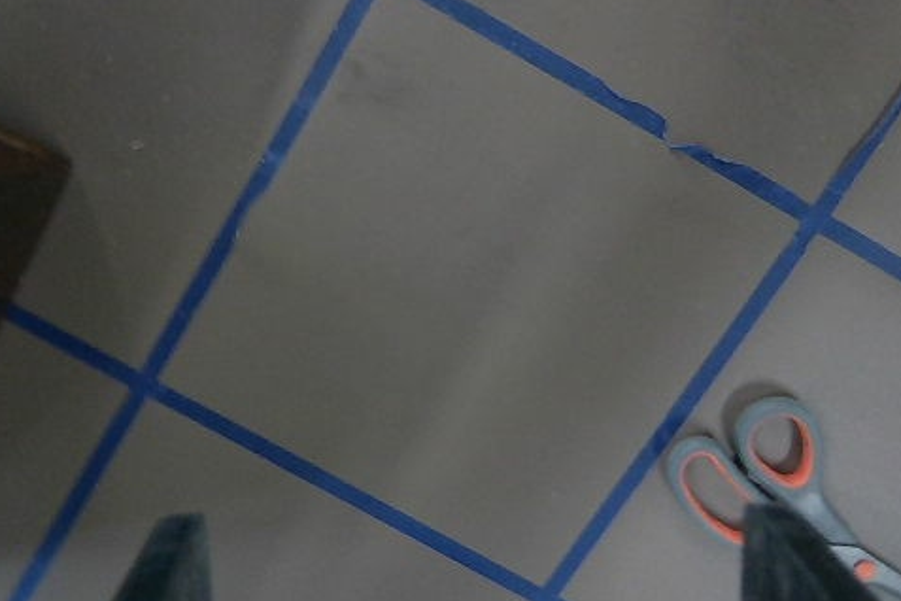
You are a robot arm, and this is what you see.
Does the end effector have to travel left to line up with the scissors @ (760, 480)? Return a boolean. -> False
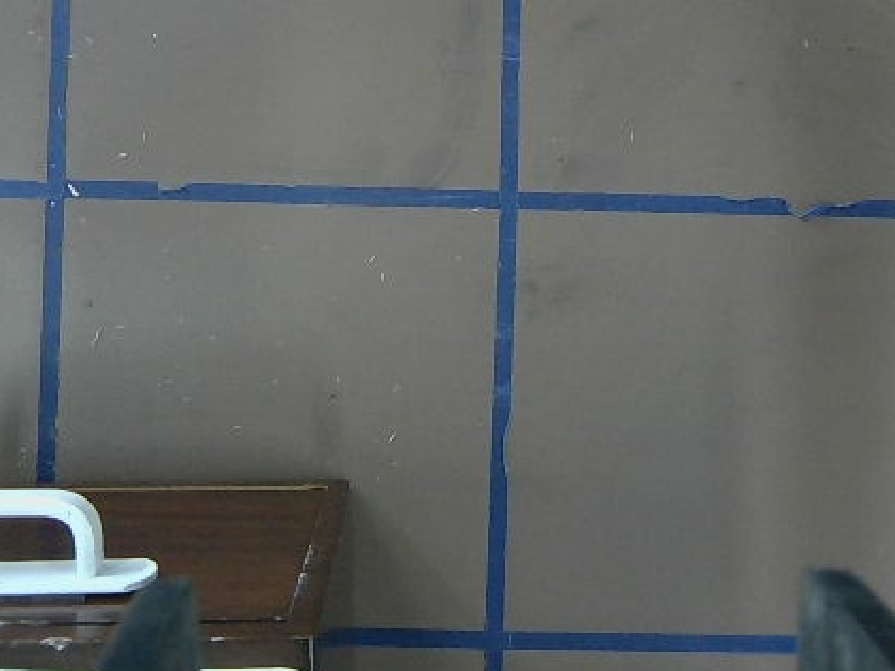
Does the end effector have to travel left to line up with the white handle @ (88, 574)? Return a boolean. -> True
